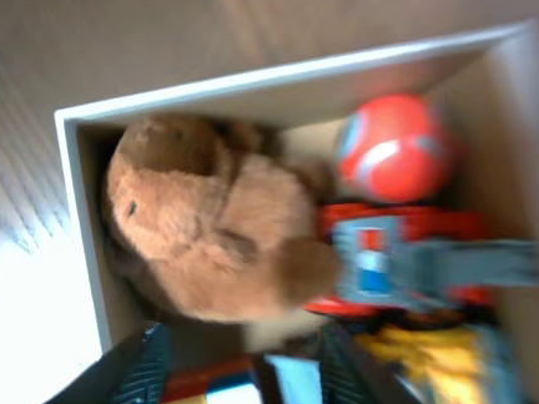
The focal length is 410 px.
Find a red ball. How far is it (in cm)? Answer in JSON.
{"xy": [397, 151], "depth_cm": 19.2}
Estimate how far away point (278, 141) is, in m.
0.25
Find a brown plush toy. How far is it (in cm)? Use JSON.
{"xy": [211, 207], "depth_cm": 16.9}
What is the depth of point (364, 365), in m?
0.07
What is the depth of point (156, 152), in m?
0.17
